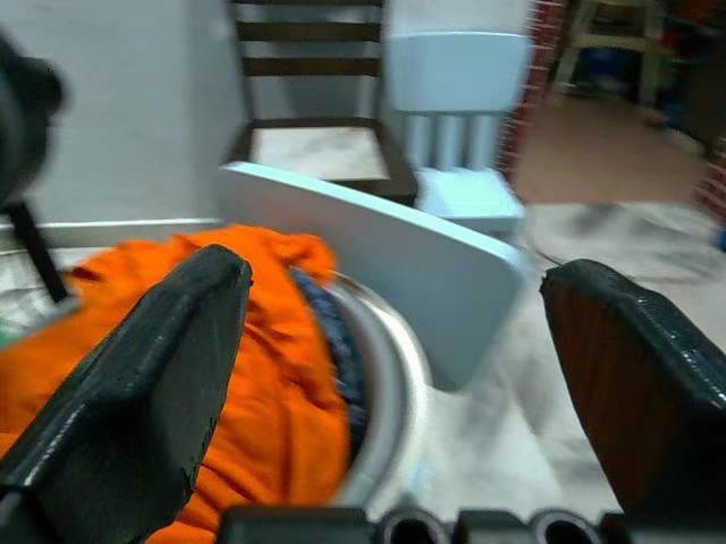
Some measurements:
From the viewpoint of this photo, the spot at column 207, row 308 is 3.0 in away.
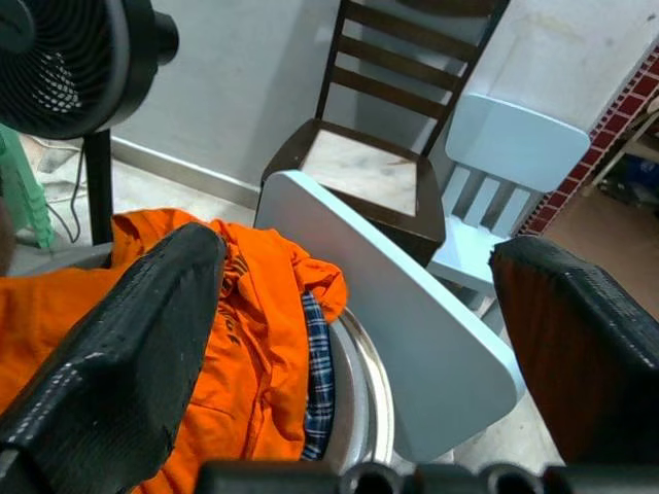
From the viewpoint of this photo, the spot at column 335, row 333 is 16.6 in away.
